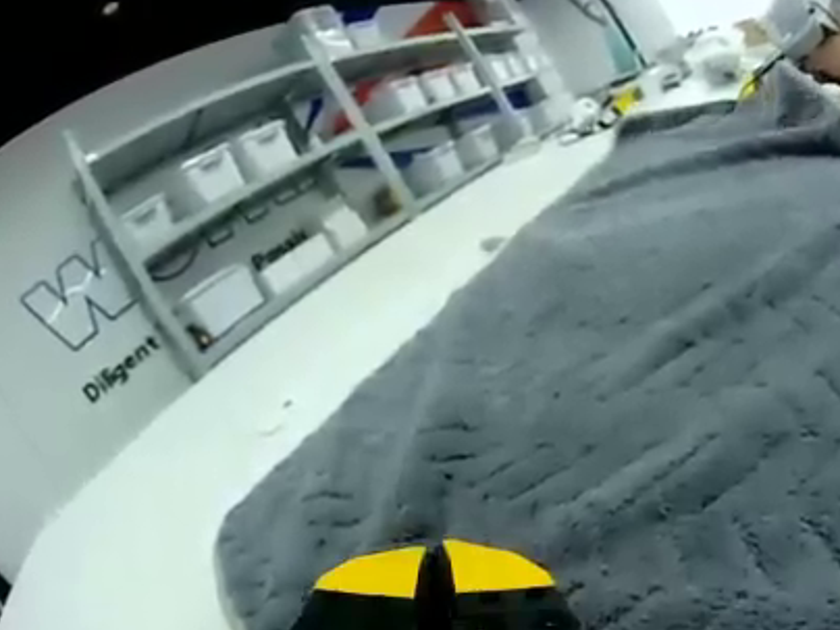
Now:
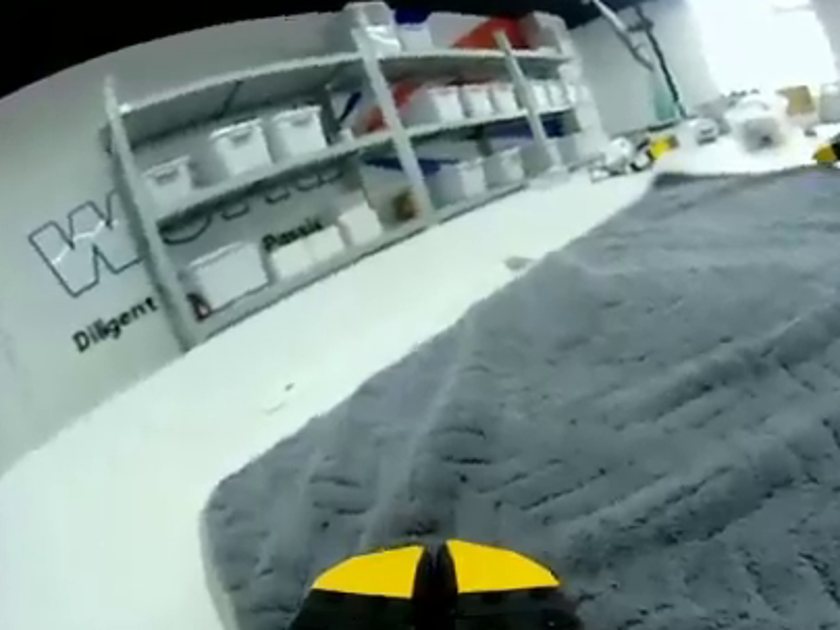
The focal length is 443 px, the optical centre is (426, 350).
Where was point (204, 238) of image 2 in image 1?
[193, 269]
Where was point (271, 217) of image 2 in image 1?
[255, 236]
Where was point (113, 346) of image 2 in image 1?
[122, 391]
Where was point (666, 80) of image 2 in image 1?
[621, 32]
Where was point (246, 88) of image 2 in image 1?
[207, 115]
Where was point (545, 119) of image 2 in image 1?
[509, 91]
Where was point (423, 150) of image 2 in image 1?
[394, 144]
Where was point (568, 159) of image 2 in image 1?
[538, 127]
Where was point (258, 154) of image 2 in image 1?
[230, 178]
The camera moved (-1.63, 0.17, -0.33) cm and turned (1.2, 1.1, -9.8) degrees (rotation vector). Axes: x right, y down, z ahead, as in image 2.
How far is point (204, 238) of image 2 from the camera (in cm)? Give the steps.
Match in image 1: (193, 269)
Lens distortion: too large to triangulate
Depth by eye ≈ 231.9 cm
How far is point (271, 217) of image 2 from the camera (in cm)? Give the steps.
Match in image 1: (255, 236)
Lens distortion: too large to triangulate
Depth by eye ≈ 257.9 cm
